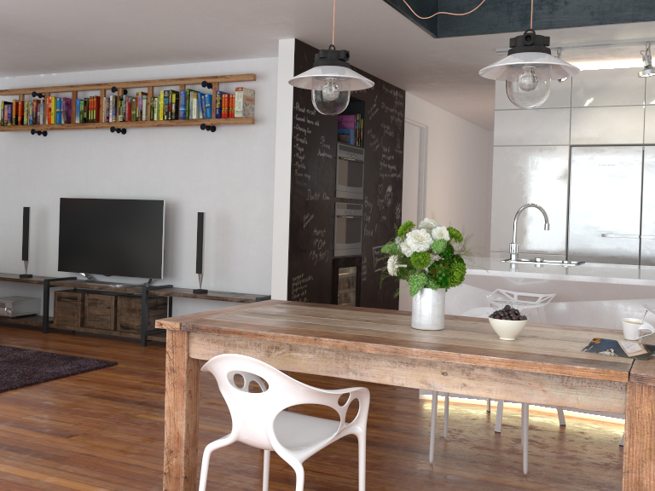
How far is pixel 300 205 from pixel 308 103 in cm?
80

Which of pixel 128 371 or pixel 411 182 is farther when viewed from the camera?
pixel 411 182

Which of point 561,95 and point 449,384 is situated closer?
point 449,384

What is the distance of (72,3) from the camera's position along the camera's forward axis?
4862mm

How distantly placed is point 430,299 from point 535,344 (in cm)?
45

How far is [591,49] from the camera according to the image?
5585 mm

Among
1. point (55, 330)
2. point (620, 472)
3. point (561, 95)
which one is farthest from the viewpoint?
point (55, 330)

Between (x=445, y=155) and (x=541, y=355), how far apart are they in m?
6.94

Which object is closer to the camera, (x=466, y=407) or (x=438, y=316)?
(x=438, y=316)

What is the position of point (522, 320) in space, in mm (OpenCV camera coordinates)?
(712, 275, 2784)

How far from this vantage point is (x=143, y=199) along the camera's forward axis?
6977mm

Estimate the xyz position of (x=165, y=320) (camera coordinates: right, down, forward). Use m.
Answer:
(-0.66, 0.30, 3.06)

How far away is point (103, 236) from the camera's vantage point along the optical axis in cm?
694

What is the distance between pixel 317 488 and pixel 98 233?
438 cm

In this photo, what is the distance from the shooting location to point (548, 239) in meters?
6.37

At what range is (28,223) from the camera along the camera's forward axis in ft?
23.9

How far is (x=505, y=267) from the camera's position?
4.81 m

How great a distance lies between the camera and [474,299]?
4.76 metres

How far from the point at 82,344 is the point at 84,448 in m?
2.96

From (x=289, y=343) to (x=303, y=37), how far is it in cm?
343

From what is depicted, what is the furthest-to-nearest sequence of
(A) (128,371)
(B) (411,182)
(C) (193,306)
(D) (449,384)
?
(B) (411,182) → (C) (193,306) → (A) (128,371) → (D) (449,384)

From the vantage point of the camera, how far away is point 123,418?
168 inches

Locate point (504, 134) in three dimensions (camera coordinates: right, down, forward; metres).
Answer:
(1.52, -0.96, 6.50)
